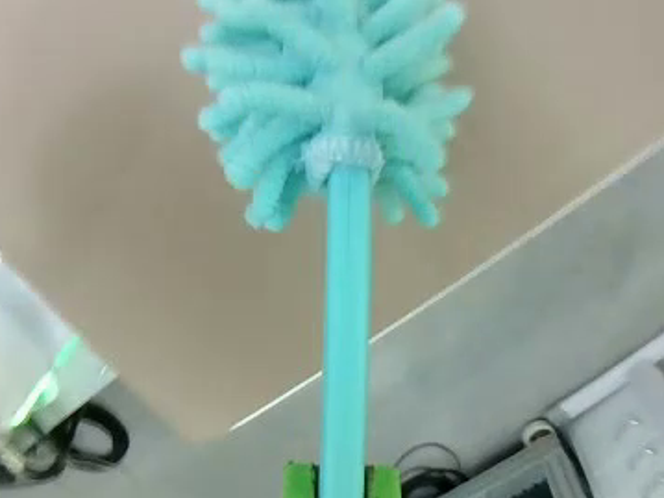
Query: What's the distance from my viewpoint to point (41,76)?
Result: Approx. 16.7 inches
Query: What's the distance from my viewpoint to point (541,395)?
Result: Approx. 57.1 inches
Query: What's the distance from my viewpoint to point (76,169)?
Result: Approx. 17.7 inches
